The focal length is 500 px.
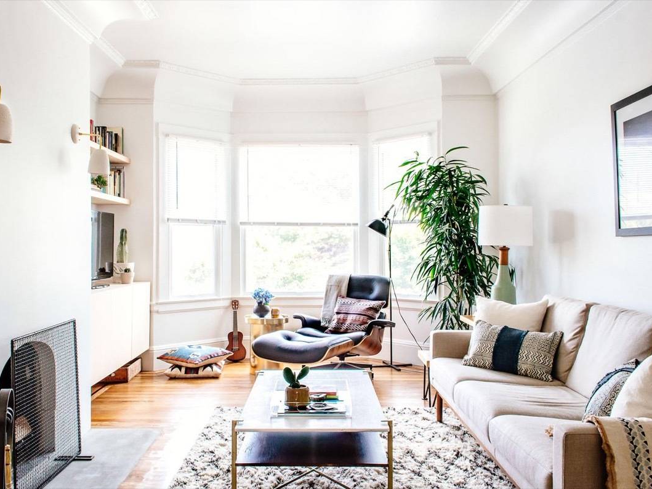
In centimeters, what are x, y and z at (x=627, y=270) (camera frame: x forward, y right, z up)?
(287, 171, -14)

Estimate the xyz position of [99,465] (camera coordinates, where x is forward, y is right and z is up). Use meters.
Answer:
(2.73, -1.24, -1.21)

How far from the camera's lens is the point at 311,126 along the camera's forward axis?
18.0 ft

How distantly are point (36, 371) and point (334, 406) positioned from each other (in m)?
1.50

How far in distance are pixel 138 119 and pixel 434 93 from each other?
2.91 meters

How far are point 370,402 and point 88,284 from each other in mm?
1989

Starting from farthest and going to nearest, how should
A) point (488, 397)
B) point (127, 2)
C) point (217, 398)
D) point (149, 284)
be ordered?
point (149, 284) > point (217, 398) > point (127, 2) > point (488, 397)

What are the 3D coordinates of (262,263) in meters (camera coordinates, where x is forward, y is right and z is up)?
(5.51, -0.70, -0.21)

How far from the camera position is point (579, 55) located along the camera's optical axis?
134 inches

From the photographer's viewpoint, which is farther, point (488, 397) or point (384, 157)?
point (384, 157)

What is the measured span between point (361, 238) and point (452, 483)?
10.5 ft

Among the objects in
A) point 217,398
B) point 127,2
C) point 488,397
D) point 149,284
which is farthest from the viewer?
point 149,284

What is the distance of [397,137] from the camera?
523 centimetres

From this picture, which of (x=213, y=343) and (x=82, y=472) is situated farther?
(x=213, y=343)

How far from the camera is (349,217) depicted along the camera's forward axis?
18.0 ft

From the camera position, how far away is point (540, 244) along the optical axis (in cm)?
397

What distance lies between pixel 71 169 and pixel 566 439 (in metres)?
2.96

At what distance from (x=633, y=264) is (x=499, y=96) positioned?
2.51m

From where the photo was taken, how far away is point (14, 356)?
2.25 metres

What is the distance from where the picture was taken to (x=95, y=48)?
4.21 metres

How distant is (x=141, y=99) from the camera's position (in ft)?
15.9

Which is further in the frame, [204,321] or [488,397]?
[204,321]

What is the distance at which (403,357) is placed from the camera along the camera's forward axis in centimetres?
514
